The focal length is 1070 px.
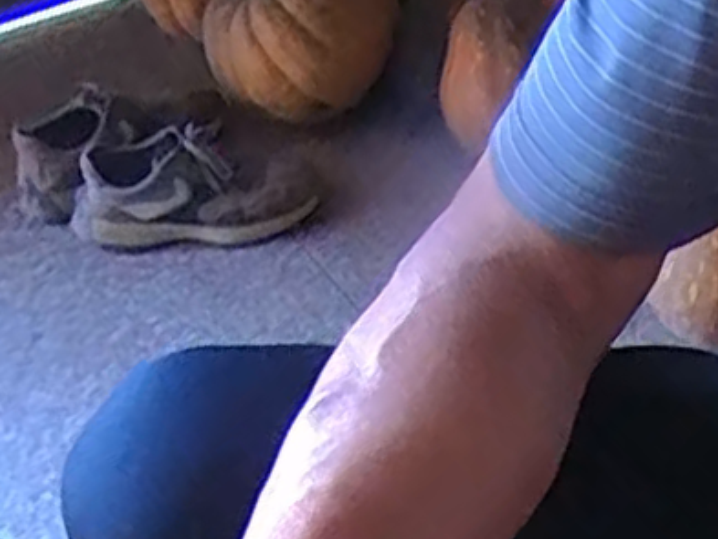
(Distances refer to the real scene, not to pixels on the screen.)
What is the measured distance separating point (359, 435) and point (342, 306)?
0.76m

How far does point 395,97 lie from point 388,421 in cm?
94.6

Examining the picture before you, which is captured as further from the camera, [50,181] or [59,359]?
[50,181]

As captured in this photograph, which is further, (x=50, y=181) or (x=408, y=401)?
(x=50, y=181)

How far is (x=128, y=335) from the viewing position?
3.467ft

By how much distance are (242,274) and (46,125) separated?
0.27 m

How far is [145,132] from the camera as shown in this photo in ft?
3.95

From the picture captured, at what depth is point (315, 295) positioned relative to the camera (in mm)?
1087

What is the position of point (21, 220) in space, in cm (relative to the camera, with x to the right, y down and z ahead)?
(-37.3, -5.4, 120.8)

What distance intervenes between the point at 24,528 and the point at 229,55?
1.841 feet

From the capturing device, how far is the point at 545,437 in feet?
1.15

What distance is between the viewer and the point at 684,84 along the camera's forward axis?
0.30 m

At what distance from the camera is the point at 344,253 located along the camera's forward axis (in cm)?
112.3

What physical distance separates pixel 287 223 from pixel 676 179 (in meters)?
0.84

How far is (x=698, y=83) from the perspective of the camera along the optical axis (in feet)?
0.97

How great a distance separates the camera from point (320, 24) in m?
1.17

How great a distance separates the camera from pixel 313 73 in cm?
115.9

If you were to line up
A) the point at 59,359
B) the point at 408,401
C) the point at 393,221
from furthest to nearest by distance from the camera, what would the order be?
the point at 393,221 → the point at 59,359 → the point at 408,401

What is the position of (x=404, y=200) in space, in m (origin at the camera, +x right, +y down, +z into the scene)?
(0.050, -0.075, 1.167)

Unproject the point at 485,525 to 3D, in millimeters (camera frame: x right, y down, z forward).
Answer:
(40, 81, 334)

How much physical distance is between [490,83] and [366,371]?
81.0 centimetres

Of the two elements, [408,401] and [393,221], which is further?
[393,221]

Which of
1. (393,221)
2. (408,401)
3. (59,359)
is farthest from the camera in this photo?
(393,221)
